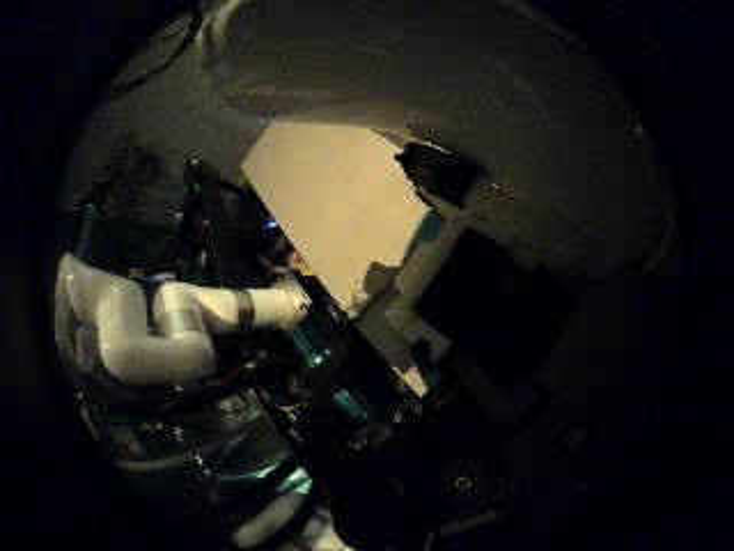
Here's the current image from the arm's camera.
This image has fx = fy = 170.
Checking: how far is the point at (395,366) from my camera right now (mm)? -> 291 mm
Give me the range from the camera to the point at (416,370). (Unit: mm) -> 275 mm
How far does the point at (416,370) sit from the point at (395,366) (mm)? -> 38 mm
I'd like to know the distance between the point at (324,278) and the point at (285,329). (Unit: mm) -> 217 mm
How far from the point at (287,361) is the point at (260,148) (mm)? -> 867 mm
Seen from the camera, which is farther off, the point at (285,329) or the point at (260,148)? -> The point at (260,148)
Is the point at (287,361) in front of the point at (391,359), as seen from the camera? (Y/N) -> N
